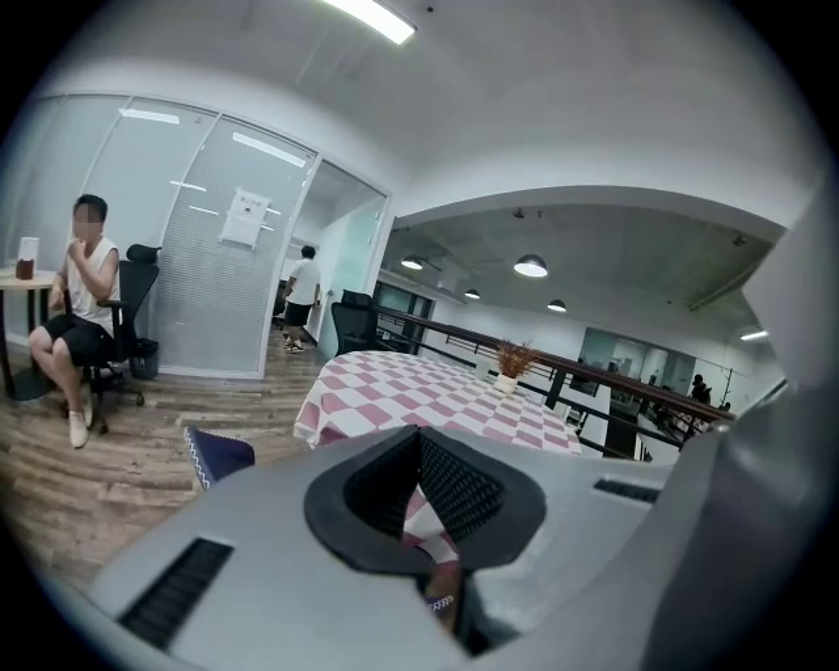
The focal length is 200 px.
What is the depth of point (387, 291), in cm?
620.5
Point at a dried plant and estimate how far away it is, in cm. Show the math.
Location: (514, 357)
Edge pixels: (499, 346), (528, 370)
Size in the image = √((528 − 499)² + (370 − 346)²) = 38 px
True size ≈ 17.9 cm
Distance from the camera = focal length × true size ÷ size in the image = 200 × 17.9 ÷ 38 = 94.2 cm
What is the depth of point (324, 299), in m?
3.158
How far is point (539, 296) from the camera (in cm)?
523.8
